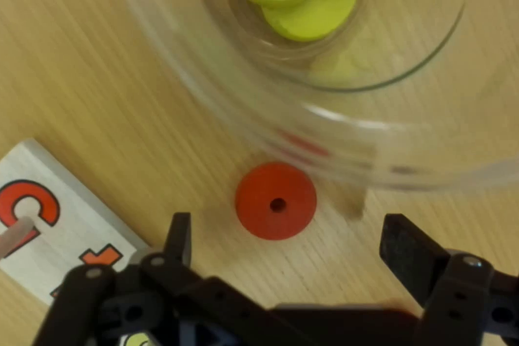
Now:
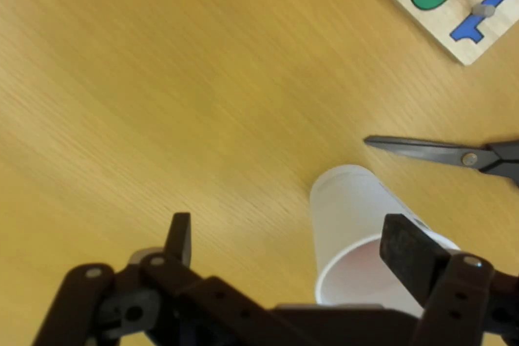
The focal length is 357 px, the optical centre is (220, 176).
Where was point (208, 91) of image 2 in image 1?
out of view
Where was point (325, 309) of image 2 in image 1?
on the gripper
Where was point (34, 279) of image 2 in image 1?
out of view
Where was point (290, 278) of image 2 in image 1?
out of view
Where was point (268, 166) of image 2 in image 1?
out of view
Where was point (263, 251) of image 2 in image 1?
out of view
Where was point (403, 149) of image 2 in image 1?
out of view
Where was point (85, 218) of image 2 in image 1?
out of view
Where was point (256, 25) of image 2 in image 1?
out of view
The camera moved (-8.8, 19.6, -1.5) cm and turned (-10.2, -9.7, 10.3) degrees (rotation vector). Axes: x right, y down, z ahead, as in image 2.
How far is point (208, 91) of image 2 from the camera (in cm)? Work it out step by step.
Match in image 1: out of view, so can't triangulate
Depth by eye: about 27.3 cm
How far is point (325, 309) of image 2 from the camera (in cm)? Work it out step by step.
Match in image 1: it moves with the camera, so can't triangulate
Depth by eye: about 9.6 cm
